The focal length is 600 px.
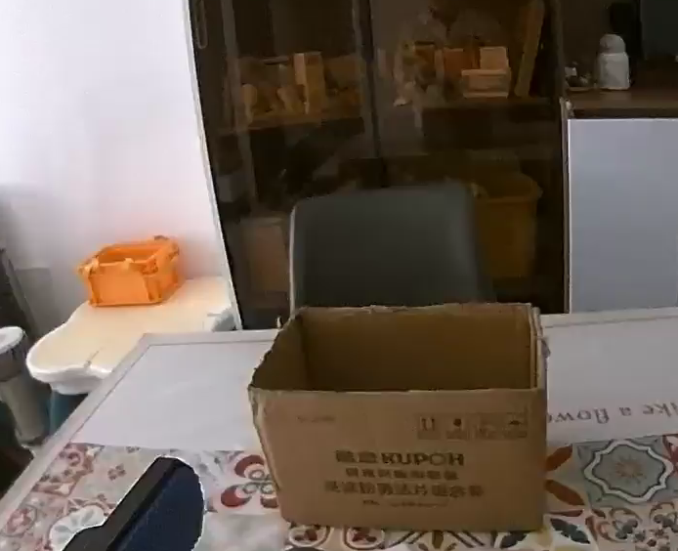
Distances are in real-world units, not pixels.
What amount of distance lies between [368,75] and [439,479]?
1.08 meters

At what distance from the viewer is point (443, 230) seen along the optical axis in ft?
3.81

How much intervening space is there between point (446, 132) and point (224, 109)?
1.806ft

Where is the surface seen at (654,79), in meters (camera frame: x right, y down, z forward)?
(0.802, -0.525, 1.358)

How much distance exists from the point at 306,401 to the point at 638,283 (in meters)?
1.03

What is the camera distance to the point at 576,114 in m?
1.13

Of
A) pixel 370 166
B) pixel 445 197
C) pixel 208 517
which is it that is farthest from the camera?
pixel 370 166

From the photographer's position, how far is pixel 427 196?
3.833 ft

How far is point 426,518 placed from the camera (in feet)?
1.56

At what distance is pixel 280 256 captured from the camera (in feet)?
5.17

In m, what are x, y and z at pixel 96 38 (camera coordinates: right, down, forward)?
(-0.830, -0.768, 1.773)

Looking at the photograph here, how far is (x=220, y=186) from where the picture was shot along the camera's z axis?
58.53 inches

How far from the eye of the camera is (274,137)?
1455 mm

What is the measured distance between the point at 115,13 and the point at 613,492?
1.91 m

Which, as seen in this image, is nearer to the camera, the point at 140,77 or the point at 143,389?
the point at 143,389

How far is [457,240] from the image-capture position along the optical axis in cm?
115.5

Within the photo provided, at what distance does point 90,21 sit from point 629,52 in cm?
166.0

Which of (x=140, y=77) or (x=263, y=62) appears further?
(x=140, y=77)

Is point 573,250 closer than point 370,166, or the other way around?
point 573,250

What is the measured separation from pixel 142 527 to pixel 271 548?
1.505ft

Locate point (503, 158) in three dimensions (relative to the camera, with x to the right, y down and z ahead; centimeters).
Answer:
(38.5, -28.0, 137.5)

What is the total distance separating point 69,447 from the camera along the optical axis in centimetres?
69.9

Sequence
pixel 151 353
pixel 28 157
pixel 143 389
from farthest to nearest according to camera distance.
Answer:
pixel 28 157, pixel 151 353, pixel 143 389
